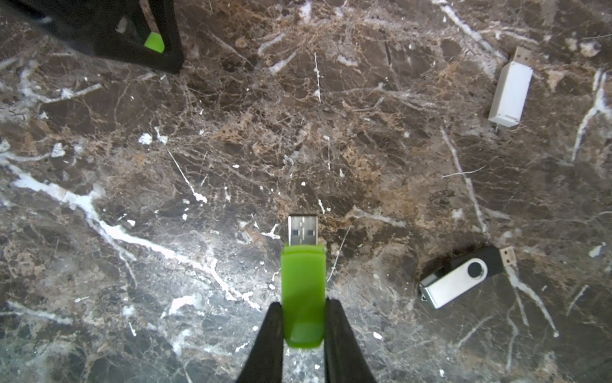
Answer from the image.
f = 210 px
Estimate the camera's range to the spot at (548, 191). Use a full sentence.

The distance from the camera to the spot at (548, 191) comes out to 16.6 cm.

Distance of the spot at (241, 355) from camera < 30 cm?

Yes

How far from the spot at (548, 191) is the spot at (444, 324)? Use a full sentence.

Taking depth into account, the spot at (444, 324) and the spot at (548, 191) are 12.5 cm apart.

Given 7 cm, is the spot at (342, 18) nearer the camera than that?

No

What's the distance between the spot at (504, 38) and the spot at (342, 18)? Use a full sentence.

The spot at (342, 18) lies at a distance from the spot at (504, 38) of about 12.7 cm.

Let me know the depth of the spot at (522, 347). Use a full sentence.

The spot at (522, 347) sits 16.4 cm from the camera.

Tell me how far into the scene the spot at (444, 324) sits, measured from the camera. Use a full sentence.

The z-distance from the camera to the spot at (444, 324) is 16.3 cm.

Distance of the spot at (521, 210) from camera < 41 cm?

Yes

